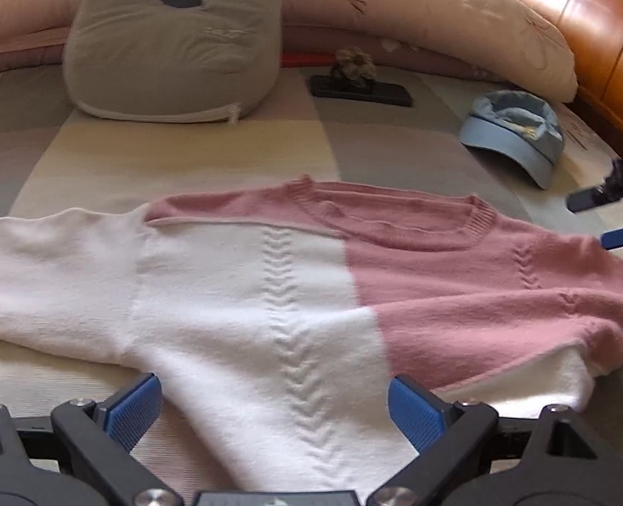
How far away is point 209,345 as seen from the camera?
250 millimetres

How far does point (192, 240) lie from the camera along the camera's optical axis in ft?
1.07

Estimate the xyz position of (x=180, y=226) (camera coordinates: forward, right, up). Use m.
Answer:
(0.335, -0.111, 0.023)

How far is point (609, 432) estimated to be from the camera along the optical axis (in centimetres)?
25.6

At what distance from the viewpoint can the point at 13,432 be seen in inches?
2.61

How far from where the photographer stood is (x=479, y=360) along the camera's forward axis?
23.1 cm

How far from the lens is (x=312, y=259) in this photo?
334mm

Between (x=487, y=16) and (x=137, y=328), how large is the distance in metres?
0.84

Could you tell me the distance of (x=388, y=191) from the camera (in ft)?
1.36

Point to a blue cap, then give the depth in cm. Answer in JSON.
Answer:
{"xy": [513, 130], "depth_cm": 52.9}

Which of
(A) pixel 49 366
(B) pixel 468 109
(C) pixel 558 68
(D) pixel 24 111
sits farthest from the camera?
(C) pixel 558 68

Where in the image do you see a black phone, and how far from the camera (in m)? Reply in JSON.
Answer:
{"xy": [360, 92], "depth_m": 0.591}

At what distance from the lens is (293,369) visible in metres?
0.24

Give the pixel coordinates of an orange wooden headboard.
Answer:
[620, 18]

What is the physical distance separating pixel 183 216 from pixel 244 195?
0.204 feet

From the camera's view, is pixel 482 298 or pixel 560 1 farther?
pixel 560 1

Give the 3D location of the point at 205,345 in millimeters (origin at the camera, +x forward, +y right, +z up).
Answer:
(250, -67, -59)

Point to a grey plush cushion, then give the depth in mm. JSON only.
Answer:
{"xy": [176, 34], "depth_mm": 453}

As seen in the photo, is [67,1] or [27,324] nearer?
[27,324]

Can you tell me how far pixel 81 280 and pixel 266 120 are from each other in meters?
0.32

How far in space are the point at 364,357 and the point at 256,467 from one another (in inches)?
3.61
